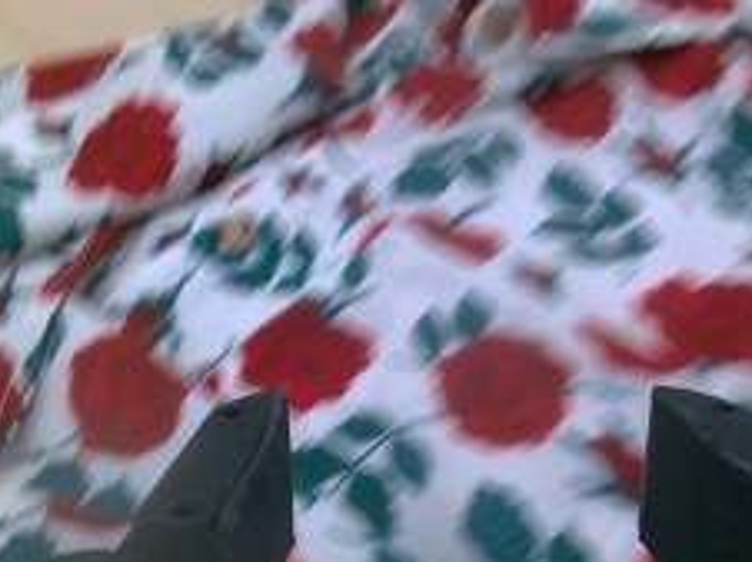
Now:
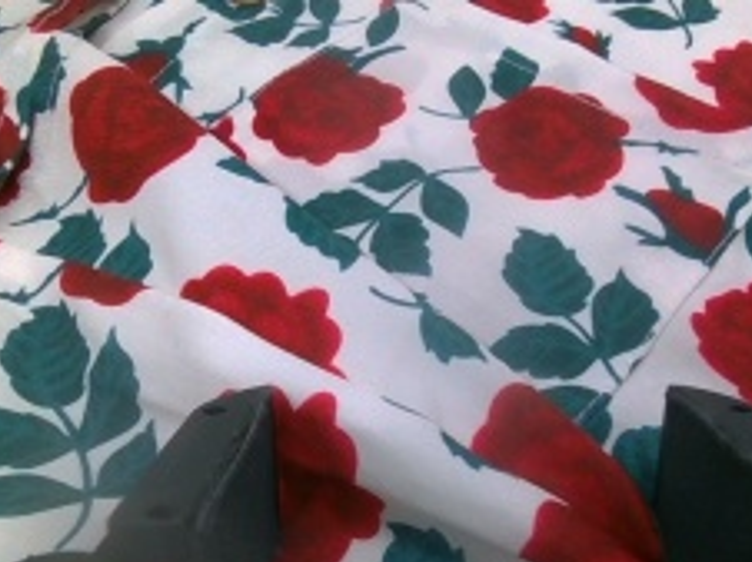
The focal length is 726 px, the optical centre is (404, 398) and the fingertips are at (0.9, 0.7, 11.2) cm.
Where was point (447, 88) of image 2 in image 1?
[415, 332]
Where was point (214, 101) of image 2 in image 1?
[204, 353]
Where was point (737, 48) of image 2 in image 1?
[667, 284]
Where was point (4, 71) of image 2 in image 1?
[14, 340]
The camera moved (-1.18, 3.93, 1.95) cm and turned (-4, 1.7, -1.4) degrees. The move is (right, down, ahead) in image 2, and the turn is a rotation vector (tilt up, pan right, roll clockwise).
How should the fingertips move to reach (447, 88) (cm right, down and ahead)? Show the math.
Same point in image 1: (415, 332)
Lens distortion: small
Corrected for the turn = (415, 332) rotated by (4, -1.7, 1.4) degrees = (396, 281)
Shift in y = 281 - 88 = 193 px
Pixels from centre = 281 - 398 = -117 px
Depth = (focal length · move down - pixels from centre · move ahead) / shift = (726 · 3.93 - (-117) · 1.95) / 193 = (2853.18 - (-228.15)) / 193 = 3081.33 / 193 = 16.0 cm
Right of the camera = (x - centre x) · depth / focal length = (447 - 404) · 16.0 / 726 = 0.9 cm
Down from the camera = (y - centre y) · depth / focal length = (88 - 398) · 16.0 / 726 = -6.8 cm
Offset = (right, down, depth) - fingertips = (0.9, -6.8, 16.0) - (0.9, 0.7, 11.2) = (0.0, -7.5, 4.8) cm
Between the fingers? no
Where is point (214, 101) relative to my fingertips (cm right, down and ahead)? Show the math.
Same point in image 1: (204, 353)
Lens distortion: small
Corrected for the turn = (204, 353) rotated by (4, -1.7, 1.4) degrees = (181, 296)
Shift in y = 296 - 101 = 195 px
Pixels from centre = 296 - 398 = -102 px
Depth = (focal length · move down - pixels from centre · move ahead) / shift = (726 · 3.93 - (-102) · 1.95) / 195 = (2853.18 - (-198.9)) / 195 = 3052.08 / 195 = 15.7 cm
Right of the camera = (x - centre x) · depth / focal length = (214 - 404) · 15.7 / 726 = -4.1 cm
Down from the camera = (y - centre y) · depth / focal length = (101 - 398) · 15.7 / 726 = -6.4 cm
Offset = (right, down, depth) - fingertips = (-4.1, -6.4, 15.7) - (0.9, 0.7, 11.2) = (-5.0, -7.1, 4.5) cm
Between the fingers? no
